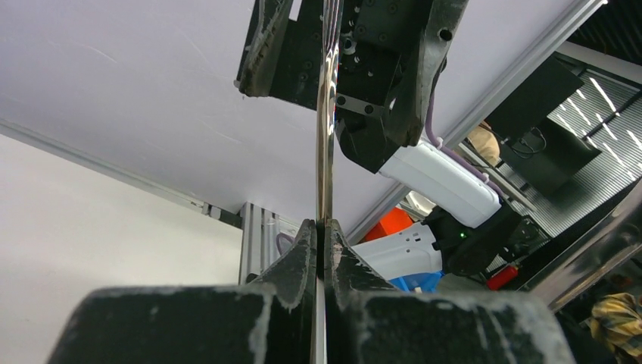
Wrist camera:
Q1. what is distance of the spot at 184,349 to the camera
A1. approx. 3 centimeters

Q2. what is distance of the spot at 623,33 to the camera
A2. approx. 321 centimeters

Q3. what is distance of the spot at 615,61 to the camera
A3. approx. 365 centimeters

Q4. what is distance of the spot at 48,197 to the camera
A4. approx. 48 centimeters

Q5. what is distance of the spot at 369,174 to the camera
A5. approx. 78 centimeters

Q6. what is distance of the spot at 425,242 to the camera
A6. approx. 47 centimeters

